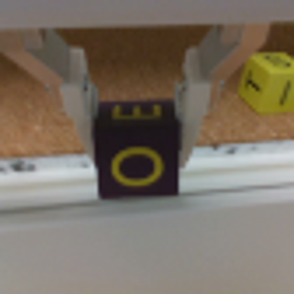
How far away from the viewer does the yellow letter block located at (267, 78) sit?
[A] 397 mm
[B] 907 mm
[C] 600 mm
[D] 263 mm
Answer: [D]
